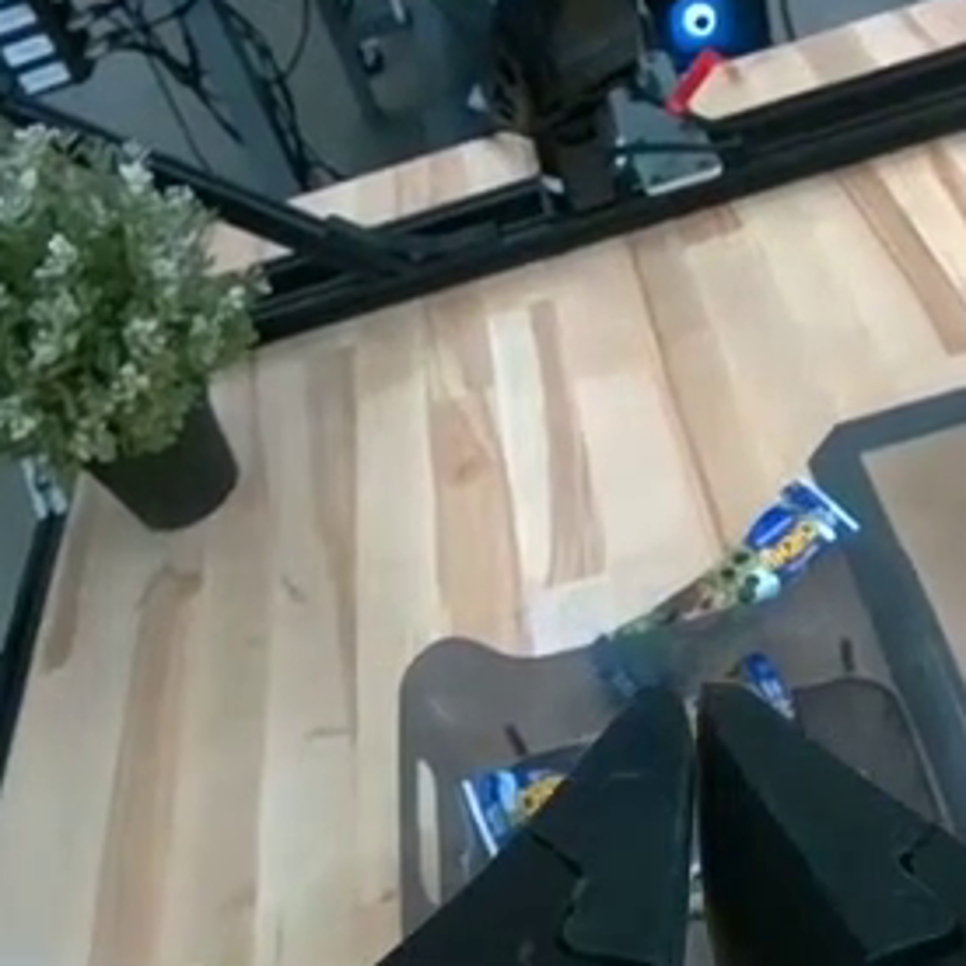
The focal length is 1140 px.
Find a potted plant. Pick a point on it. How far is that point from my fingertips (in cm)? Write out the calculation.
Where the fingertips would meet: at (710, 739), depth ≈ 10.9 cm
Potted plant: at (54, 323), depth ≈ 50.8 cm
Forward = object depth - fingertip depth = 50.8 - 10.9 = 39.9 cm
Right of the fingertips ≈ -25.5 cm
Down from the fingertips ≈ -11.8 cm
Distance = √(forward² + right² + down²) = √(39.9² + (-25.5)² + (-11.8)²) = 48.8 cm
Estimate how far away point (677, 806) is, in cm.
7.9
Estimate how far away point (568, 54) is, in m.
0.652
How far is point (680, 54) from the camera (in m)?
2.034
